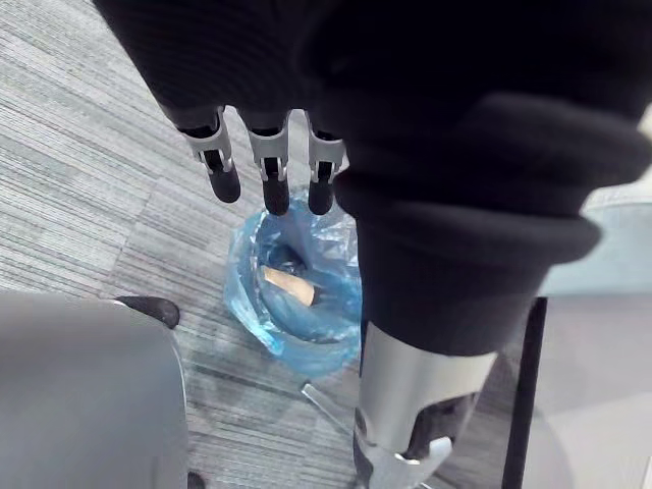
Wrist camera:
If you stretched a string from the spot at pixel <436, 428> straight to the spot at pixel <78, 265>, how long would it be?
~0.573 m
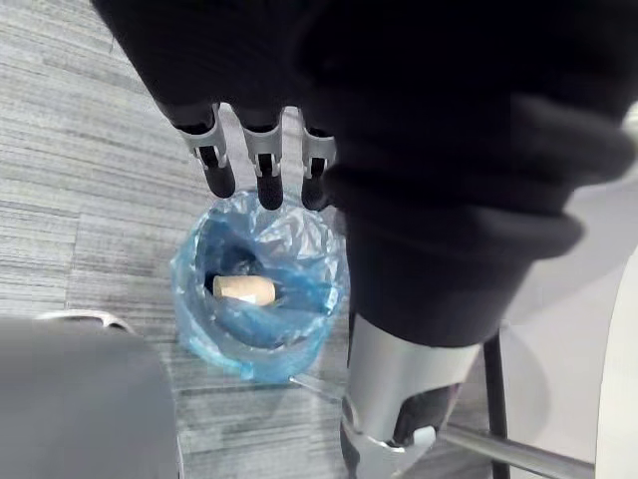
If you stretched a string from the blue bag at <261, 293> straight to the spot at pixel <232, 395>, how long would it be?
~0.225 m
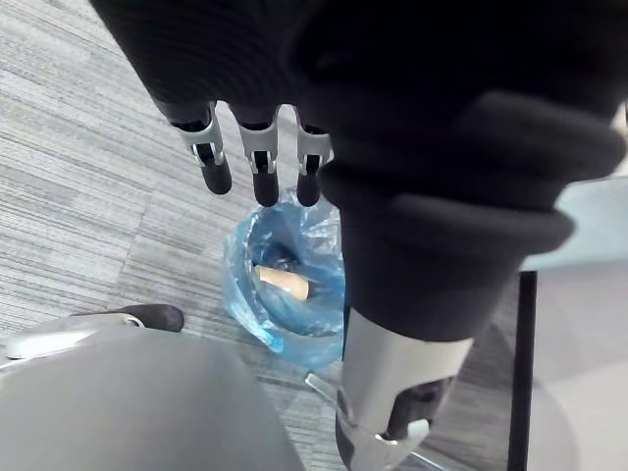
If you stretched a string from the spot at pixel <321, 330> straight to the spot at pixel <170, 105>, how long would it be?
~0.354 m
